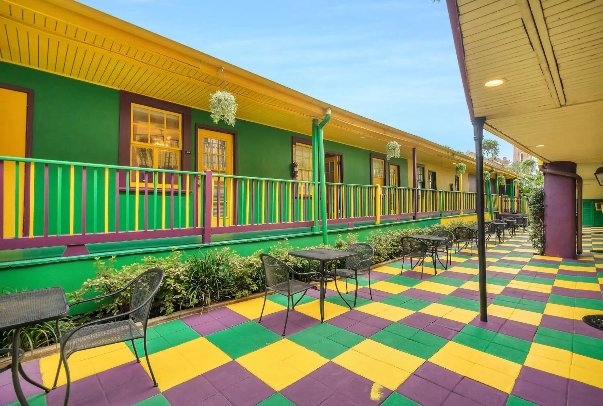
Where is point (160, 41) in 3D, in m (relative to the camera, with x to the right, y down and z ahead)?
(-1.88, -2.16, 3.82)

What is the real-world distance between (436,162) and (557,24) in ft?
43.5

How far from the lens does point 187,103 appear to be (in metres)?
5.98

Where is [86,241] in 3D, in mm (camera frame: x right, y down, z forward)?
(-2770, 497, 3699)

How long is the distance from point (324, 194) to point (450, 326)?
3.65m

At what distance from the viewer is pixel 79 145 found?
4.84 m

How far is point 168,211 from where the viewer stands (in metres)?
5.66

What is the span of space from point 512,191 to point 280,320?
25.7 m

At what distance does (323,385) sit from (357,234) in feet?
16.2

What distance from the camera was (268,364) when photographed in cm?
261

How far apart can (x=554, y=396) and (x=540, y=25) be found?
2.68 m

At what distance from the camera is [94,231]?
373 cm

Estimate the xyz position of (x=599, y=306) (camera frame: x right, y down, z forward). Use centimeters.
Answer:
(426, 148, 410)

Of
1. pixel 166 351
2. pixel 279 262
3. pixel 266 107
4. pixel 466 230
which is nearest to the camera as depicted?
pixel 166 351

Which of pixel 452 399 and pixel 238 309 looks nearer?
pixel 452 399

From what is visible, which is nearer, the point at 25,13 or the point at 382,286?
the point at 25,13

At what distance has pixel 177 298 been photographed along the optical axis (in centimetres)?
389

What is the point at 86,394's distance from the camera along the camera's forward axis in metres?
2.22

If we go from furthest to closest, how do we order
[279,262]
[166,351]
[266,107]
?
[266,107], [279,262], [166,351]

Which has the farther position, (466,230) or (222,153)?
(466,230)

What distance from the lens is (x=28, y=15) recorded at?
124 inches

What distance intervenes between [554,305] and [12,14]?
25.6ft

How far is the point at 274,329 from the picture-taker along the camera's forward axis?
336 cm
